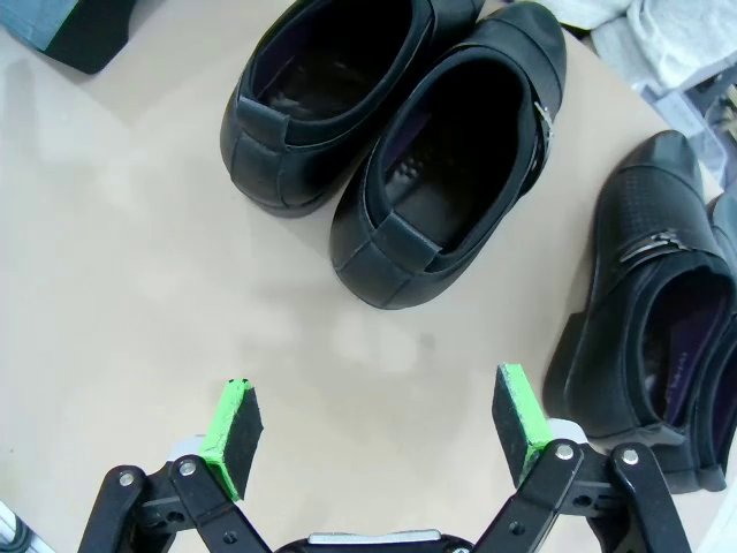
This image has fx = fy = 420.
What's the depth to the spot at 60,327, in cm? Reply in plain English. -> The depth at the spot at 60,327 is 22.1 centimetres.
the depth at the spot at 466,247, in cm? Reply in plain English. -> The spot at 466,247 has a depth from the camera of 16.9 centimetres.
depth check: the spot at 679,60 vs the spot at 531,438, which is farther
Reply in plain English. -> Looking at the spot at 679,60 and the spot at 531,438, the one further back is the spot at 679,60.
Farther one, the spot at 709,455 or the spot at 609,234? Reply in plain English. -> Between the spot at 709,455 and the spot at 609,234, the object deeper in the scene is the spot at 609,234.
Range to the spot at 378,494, in cm? Reply in plain English. -> Looking through the camera, the spot at 378,494 is about 24.1 centimetres away.
